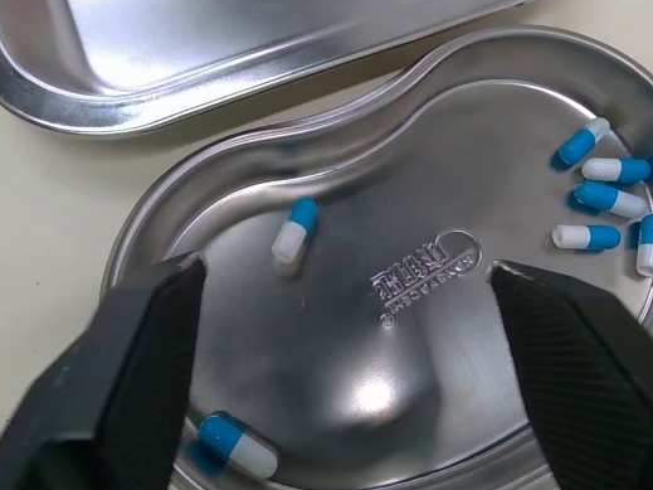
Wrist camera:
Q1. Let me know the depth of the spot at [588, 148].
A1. 16.0 centimetres

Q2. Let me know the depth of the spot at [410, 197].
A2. 15.8 centimetres

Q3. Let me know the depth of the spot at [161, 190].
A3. 13.1 centimetres

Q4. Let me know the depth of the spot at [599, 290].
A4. 7.9 centimetres

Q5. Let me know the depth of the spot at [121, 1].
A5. 17.6 centimetres

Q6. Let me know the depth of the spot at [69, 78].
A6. 16.0 centimetres

